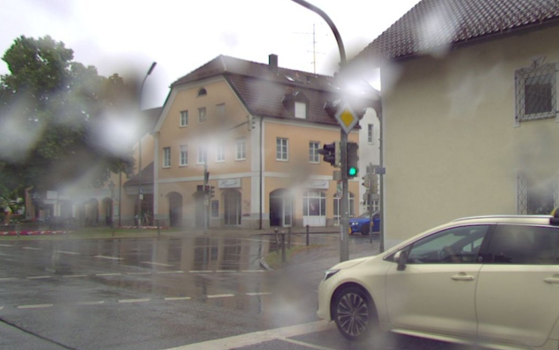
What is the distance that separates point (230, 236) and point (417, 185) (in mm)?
20056

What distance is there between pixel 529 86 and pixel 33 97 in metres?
34.2

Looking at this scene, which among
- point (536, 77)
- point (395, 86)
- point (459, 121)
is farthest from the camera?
point (395, 86)

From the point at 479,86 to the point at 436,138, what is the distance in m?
1.98

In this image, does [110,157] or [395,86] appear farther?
[110,157]

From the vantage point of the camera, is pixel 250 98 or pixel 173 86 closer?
pixel 250 98

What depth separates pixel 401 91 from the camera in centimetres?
1728

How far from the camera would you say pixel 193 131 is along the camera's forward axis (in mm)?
43553

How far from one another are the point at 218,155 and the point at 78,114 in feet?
32.6

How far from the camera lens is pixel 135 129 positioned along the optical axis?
41.7 meters

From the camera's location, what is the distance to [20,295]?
31.7 ft

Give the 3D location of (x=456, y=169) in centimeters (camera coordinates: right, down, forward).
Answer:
(532, -16, 1557)

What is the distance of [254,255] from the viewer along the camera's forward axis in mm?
38167

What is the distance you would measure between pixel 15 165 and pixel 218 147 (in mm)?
13486

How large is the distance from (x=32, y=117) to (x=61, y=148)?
3033mm

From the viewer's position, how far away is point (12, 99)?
3913cm

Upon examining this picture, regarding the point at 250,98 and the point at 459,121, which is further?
the point at 250,98

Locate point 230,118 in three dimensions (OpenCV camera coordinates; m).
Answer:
(-3.51, -4.04, 40.57)

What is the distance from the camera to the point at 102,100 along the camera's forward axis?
3982 cm

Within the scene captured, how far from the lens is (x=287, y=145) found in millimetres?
40105

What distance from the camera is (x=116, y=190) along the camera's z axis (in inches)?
2010

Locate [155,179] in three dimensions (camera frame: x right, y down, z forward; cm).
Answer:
(-1031, 43, 4678)

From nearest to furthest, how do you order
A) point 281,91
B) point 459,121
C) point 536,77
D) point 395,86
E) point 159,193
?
point 536,77
point 459,121
point 395,86
point 281,91
point 159,193
